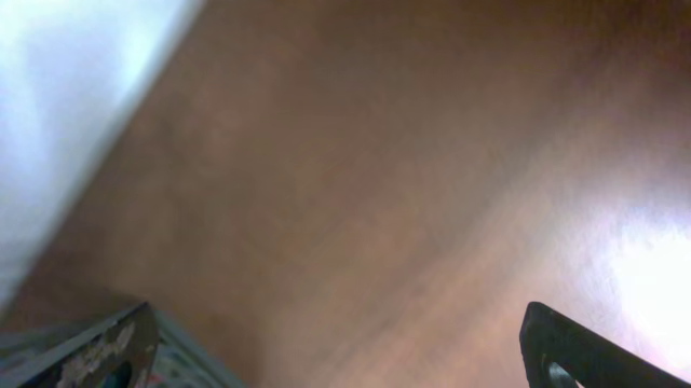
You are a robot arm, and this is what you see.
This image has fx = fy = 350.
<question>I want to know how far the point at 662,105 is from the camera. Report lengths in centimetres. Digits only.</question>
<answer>33.9</answer>
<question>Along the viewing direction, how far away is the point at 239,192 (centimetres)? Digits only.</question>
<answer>42.9</answer>
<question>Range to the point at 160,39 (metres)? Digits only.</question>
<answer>0.415</answer>
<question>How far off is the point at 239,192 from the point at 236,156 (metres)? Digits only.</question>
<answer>0.044</answer>
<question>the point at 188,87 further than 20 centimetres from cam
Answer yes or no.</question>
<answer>yes</answer>
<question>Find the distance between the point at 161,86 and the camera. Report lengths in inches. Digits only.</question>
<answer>17.8</answer>
